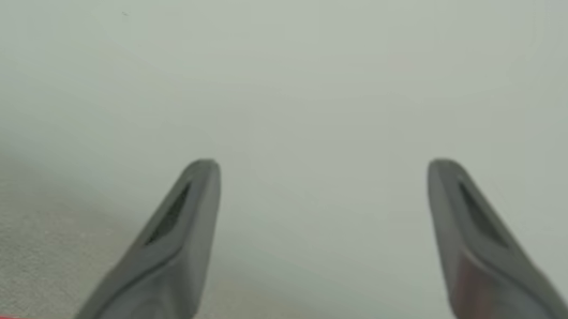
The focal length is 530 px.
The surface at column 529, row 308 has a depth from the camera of 7 cm.
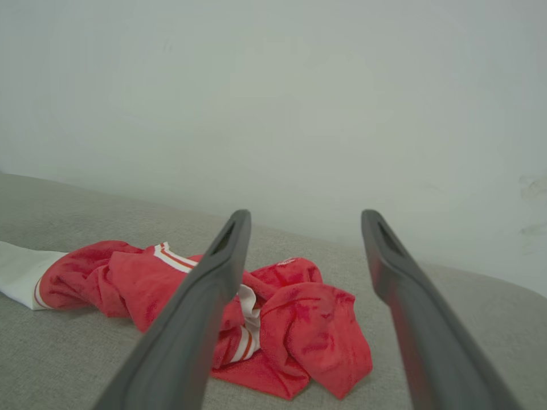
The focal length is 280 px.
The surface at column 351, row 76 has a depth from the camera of 47 cm.
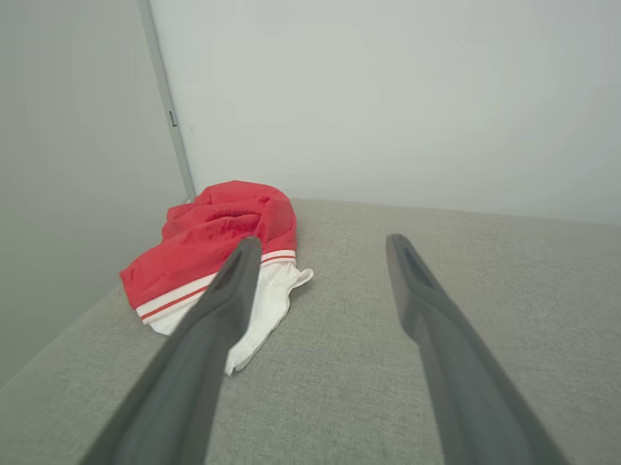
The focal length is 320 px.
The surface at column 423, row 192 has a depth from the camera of 67 cm.
